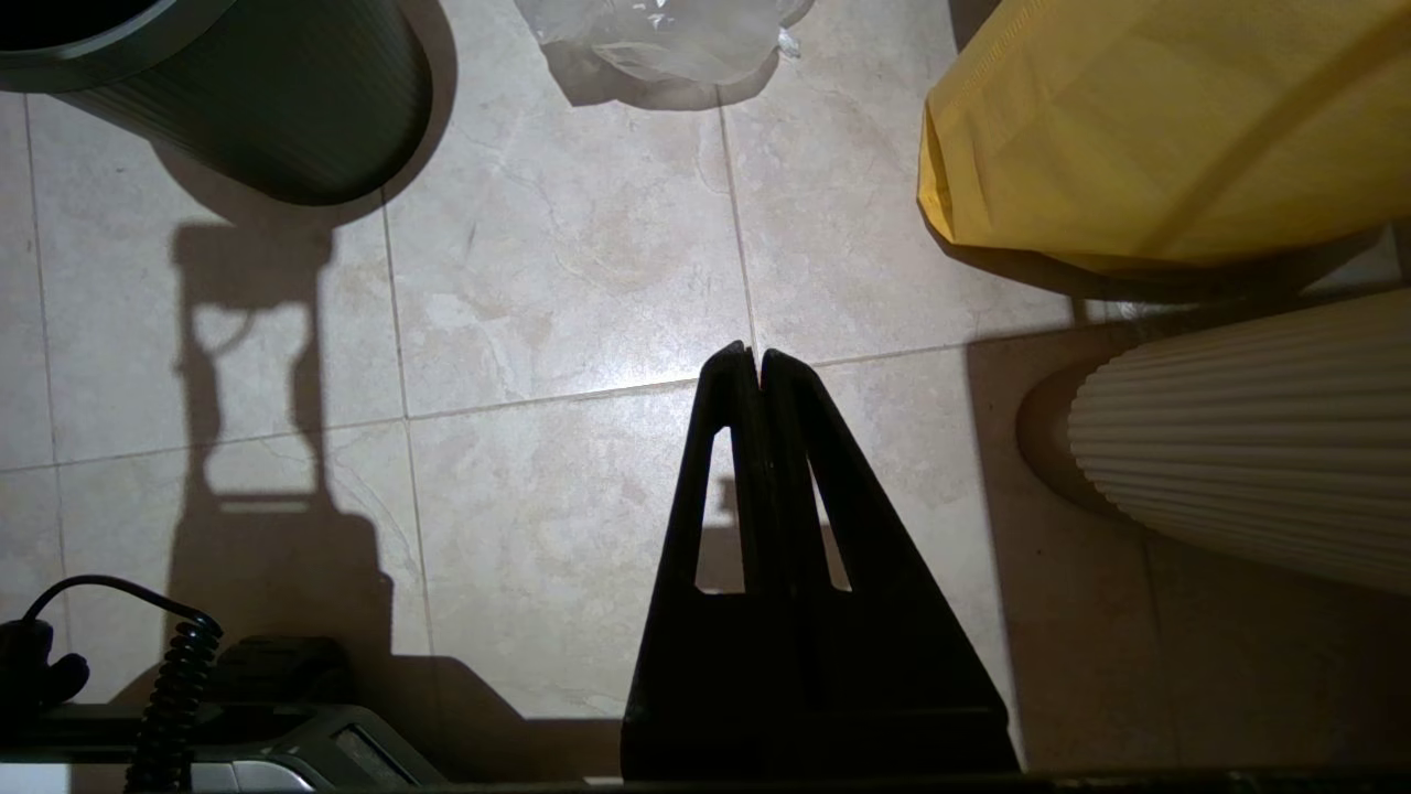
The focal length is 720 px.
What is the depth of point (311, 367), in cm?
61.7
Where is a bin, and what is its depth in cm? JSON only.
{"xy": [287, 98], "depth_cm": 46.3}
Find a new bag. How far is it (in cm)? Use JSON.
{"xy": [661, 44], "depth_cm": 61.5}
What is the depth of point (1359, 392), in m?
0.31
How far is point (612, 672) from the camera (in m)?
0.60
